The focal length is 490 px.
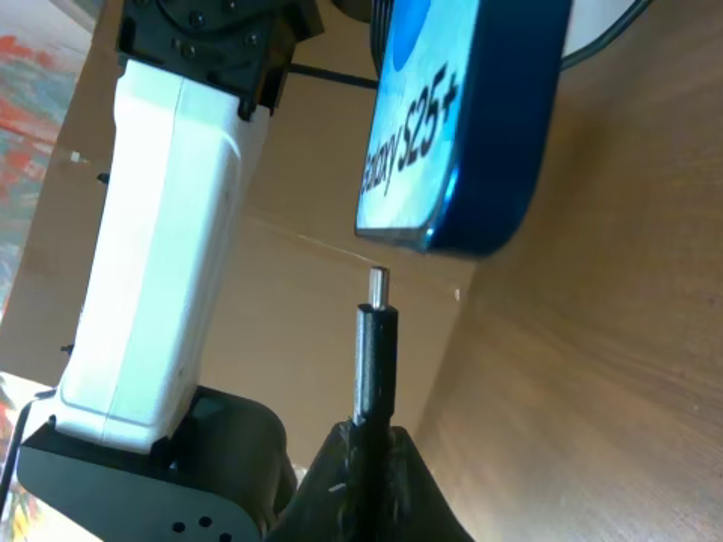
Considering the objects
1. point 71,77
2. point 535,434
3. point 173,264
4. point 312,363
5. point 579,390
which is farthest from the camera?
point 71,77

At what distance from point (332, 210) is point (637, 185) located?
53.6 cm

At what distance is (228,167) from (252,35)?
0.057 meters

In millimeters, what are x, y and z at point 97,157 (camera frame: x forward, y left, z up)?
(817, 436, 188)

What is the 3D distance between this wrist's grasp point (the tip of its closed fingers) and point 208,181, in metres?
0.163

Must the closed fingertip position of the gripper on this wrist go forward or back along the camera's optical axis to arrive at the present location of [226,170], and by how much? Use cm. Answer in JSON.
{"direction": "forward", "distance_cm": 12.8}

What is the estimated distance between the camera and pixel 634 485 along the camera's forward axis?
1.158ft

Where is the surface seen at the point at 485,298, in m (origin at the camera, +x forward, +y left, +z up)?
(0.787, -0.202, -0.045)

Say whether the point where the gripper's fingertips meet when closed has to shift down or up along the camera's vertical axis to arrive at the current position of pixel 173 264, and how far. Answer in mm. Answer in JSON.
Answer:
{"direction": "up", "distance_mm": 38}

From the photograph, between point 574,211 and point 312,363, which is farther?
point 312,363

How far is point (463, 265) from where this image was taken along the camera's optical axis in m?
0.905

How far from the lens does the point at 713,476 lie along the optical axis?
0.294 m

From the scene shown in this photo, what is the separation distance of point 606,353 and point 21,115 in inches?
91.78

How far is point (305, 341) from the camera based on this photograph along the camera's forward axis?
916 millimetres

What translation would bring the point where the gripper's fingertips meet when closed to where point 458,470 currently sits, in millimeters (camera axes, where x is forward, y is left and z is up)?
(573, -131, -240)

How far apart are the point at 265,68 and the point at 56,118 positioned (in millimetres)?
2209

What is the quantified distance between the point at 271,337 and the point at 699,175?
0.718 metres

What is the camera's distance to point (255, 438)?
0.292 meters

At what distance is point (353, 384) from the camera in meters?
0.920

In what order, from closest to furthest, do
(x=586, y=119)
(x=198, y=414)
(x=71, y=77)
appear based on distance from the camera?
(x=198, y=414) < (x=586, y=119) < (x=71, y=77)

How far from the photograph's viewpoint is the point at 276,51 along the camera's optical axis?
0.733ft

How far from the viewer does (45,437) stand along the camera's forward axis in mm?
236

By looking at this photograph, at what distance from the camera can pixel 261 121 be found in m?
0.242

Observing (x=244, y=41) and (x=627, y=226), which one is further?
(x=627, y=226)

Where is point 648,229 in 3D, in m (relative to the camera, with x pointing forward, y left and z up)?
(0.435, -0.262, 0.038)

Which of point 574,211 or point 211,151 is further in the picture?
point 574,211

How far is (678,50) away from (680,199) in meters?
0.183
